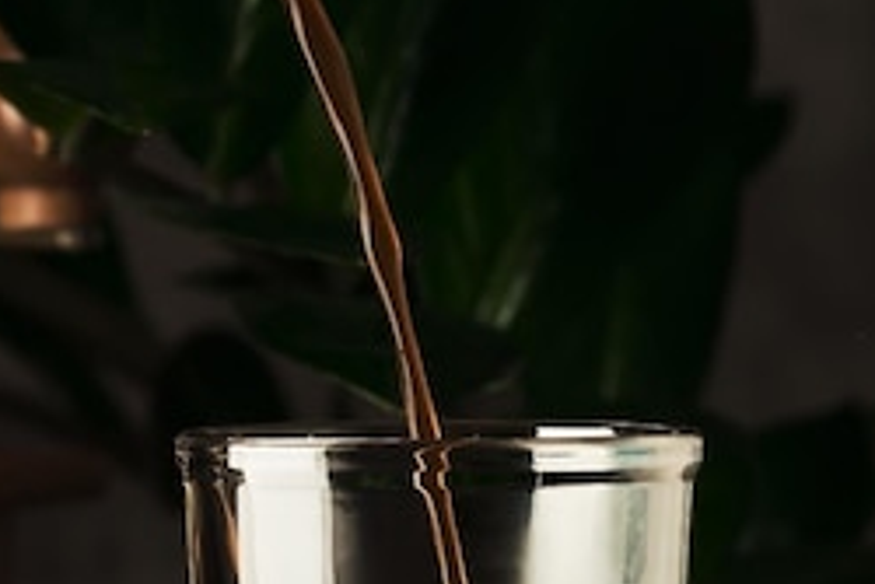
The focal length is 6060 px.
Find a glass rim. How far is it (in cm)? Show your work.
Pixel: (449, 445)
Edge pixels: (176, 445), (701, 445)
Apparent size = 701 - 176 = 525 px
Real size ≈ 7.9 cm
Depth = focal length × real size / apparent size = 6060 × 7.9 / 525 = 91.2 cm
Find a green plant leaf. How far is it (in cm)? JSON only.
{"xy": [477, 12], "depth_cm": 120.6}
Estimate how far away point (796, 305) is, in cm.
158.2
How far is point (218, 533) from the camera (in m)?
0.924
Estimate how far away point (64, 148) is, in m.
1.196
